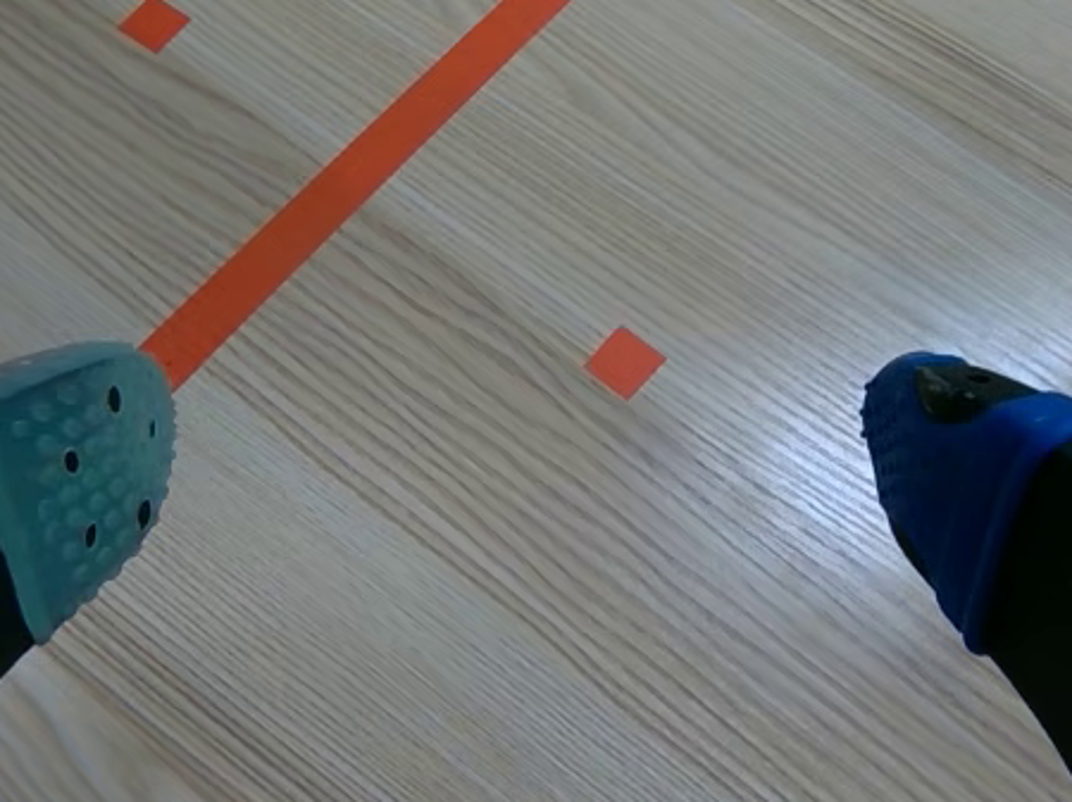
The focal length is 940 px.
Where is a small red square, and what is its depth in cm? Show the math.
Position in the image: (627, 365)
Edges: (600, 343), (646, 382)
Size in the image = √((646 - 600)² + (382 - 343)²) = 60 px
True size ≈ 2.0 cm
Depth = focal length · true size / size in the image = 940 · 2.0 / 60 = 31.3 cm
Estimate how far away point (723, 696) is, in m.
0.280
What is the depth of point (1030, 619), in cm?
9.0
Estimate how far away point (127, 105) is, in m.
0.336
